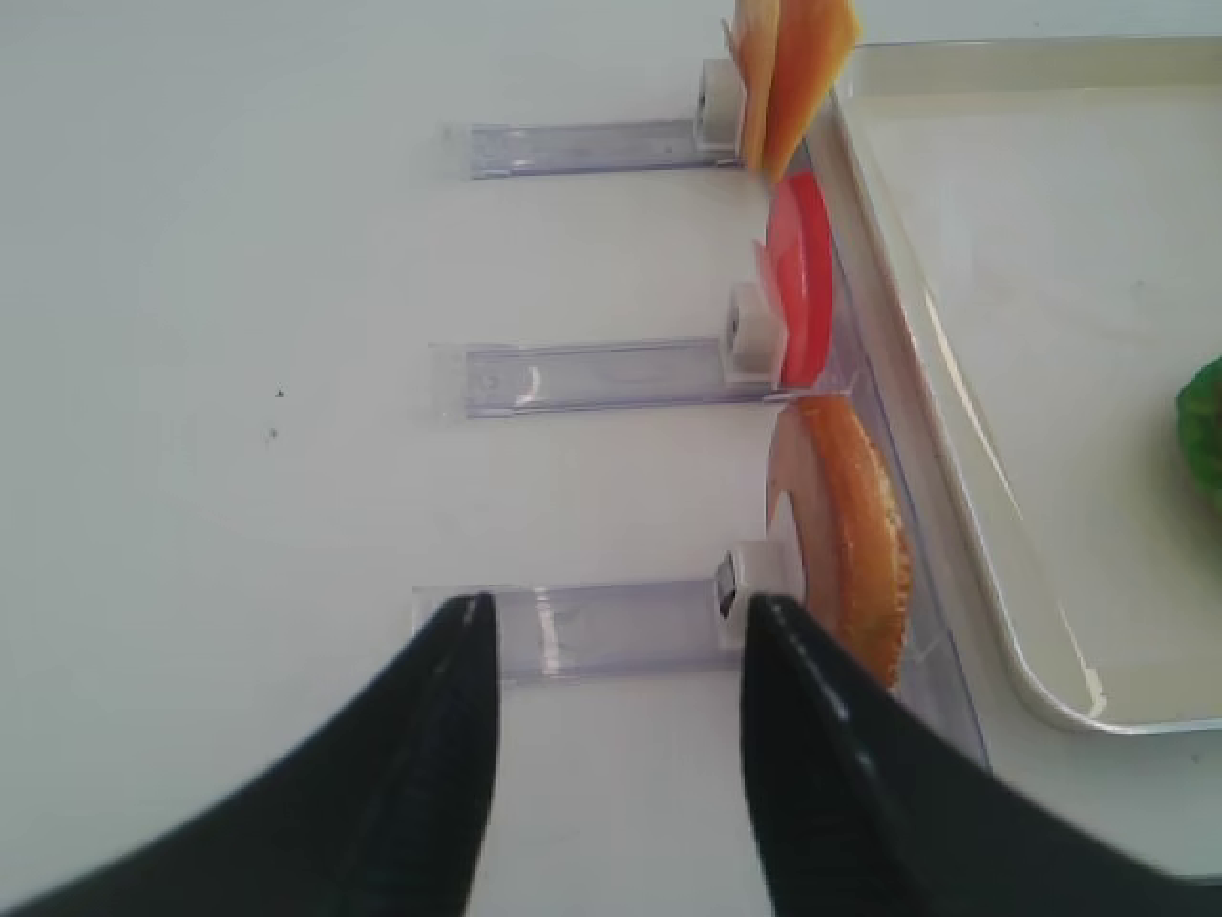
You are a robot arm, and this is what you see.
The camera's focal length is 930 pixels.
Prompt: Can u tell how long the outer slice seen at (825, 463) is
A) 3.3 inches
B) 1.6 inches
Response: A)

